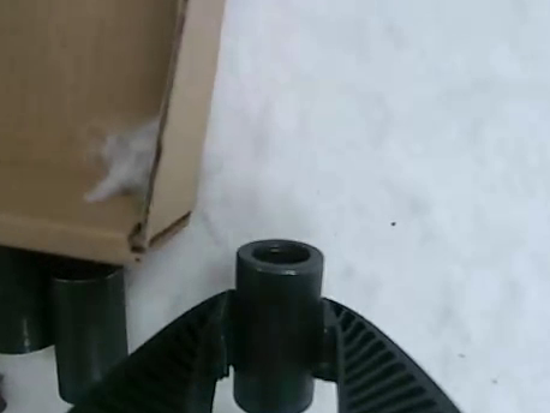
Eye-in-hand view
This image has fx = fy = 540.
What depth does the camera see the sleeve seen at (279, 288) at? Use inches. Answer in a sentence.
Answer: The z-distance from the camera to the sleeve seen at (279, 288) is 4.3 in.
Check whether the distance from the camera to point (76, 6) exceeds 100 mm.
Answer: yep
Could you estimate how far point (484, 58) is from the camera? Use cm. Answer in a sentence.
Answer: From the lens, point (484, 58) is about 11.6 cm away.
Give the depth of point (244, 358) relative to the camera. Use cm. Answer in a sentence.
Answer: Point (244, 358) is at a depth of 11.6 cm.
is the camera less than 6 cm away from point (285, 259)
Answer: nope
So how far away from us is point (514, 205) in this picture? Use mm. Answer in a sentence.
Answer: In this image, the depth of point (514, 205) is roughly 121 mm.
